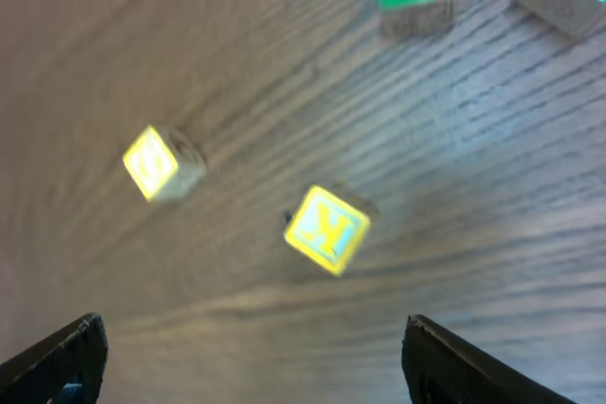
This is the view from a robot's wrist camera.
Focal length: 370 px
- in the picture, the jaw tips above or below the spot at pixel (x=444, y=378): above
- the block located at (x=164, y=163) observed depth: 8.1in
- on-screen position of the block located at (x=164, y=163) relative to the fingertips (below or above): above
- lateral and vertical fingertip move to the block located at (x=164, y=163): 2.0in left; 0.2in up
